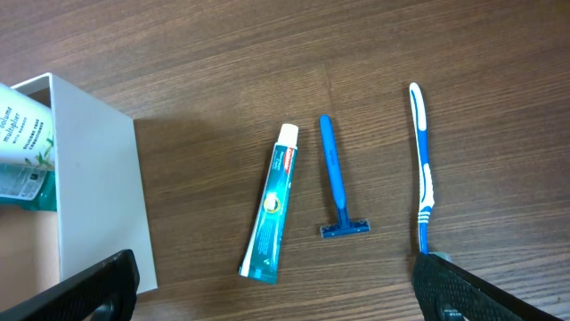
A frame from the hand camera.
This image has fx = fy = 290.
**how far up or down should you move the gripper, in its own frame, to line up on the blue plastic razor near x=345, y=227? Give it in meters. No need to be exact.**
down by 0.08 m

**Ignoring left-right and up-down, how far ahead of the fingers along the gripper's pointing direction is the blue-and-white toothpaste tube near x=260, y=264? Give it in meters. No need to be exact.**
0.12 m

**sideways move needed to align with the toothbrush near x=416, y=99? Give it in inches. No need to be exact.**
right by 5 in

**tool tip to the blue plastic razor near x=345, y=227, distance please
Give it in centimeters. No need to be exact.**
16 cm

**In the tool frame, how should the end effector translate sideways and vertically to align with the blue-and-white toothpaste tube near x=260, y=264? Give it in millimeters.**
left by 20 mm and down by 119 mm

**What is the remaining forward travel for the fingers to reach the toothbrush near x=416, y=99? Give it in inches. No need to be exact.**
8 in

